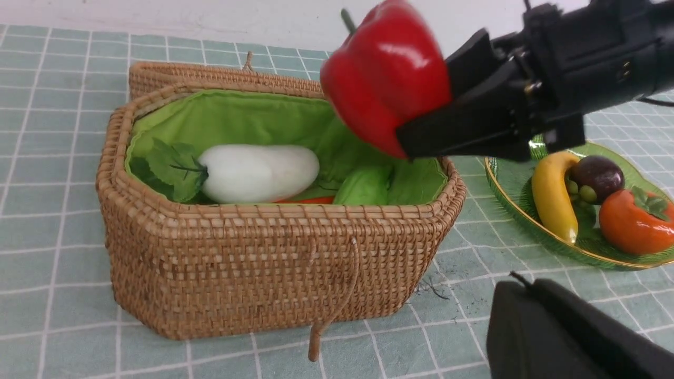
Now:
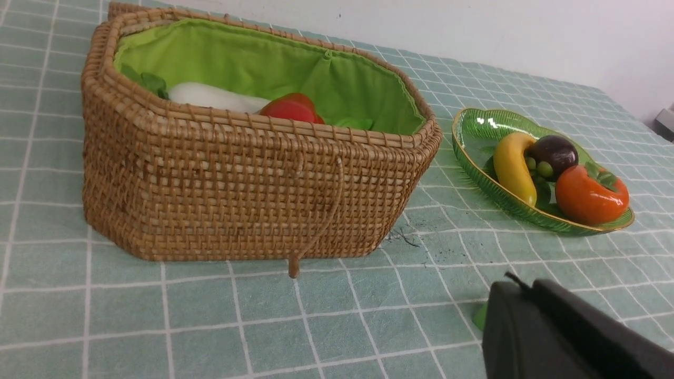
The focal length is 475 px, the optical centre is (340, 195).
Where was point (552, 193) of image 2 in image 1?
[597, 218]
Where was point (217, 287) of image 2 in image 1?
[242, 363]
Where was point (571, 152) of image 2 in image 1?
[615, 175]
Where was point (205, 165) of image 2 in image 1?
[219, 258]
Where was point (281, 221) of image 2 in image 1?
[301, 296]
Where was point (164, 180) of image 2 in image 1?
[180, 275]
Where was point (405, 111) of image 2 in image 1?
[426, 167]
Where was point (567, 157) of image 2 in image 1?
[611, 180]
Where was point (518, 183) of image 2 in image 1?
[558, 215]
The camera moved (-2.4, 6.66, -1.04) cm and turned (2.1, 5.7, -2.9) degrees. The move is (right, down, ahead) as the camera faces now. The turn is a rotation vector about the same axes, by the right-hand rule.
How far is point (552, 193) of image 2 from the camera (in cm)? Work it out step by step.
Match in image 1: (597, 218)
Lens distortion: small
Without the rotation = (597, 218) rotated by (-2.1, -5.7, 2.9) degrees = (538, 245)
Shift in y = 245 - 193 = 52 px
Pixels from centre = 245 - 195 = 50 px
Depth = (focal length × move down - pixels from centre × move ahead) / shift = (475 × 6.66 - 50 × (-1.04)) / 52 = (3163.5 - (-52)) / 52 = 3215.5 / 52 = 61.8 cm
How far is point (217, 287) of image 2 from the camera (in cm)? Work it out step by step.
Match in image 1: (242, 363)
Lens distortion: small
Without the rotation = (242, 363) rotated by (-2.1, -5.7, 2.9) degrees = (181, 381)
Shift in y = 381 - 287 = 94 px
Pixels from centre = 381 - 195 = 186 px
Depth = (focal length × move down - pixels from centre × move ahead) / shift = (475 × 6.66 - 186 × (-1.04)) / 94 = (3163.5 - (-193.44)) / 94 = 3356.94 / 94 = 35.7 cm
